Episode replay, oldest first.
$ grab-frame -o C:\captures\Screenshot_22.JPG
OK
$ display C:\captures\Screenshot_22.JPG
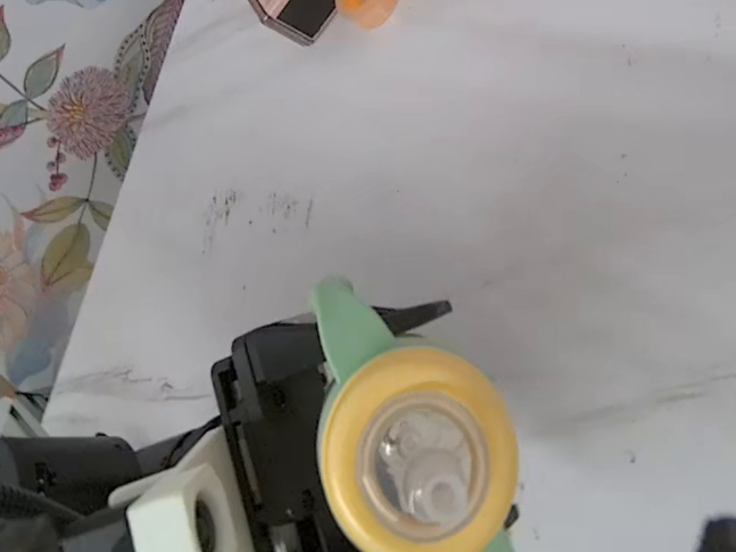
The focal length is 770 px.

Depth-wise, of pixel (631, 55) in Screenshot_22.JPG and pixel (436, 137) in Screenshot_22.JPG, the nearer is pixel (631, 55) in Screenshot_22.JPG.
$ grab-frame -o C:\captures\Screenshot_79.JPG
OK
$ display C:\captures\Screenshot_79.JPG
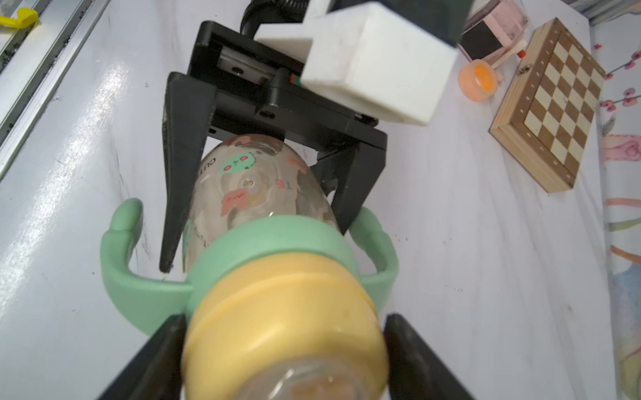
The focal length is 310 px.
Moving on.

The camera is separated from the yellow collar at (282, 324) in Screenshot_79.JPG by 0.076m.
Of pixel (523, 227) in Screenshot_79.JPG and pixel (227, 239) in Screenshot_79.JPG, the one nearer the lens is pixel (227, 239) in Screenshot_79.JPG.
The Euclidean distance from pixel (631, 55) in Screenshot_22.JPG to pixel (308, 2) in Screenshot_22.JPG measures 0.256m.
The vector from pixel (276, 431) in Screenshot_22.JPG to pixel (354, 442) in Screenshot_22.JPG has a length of 0.096m.
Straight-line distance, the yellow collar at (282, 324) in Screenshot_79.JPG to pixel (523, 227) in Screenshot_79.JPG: 0.460m.
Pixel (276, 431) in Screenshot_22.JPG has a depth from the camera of 0.318m.
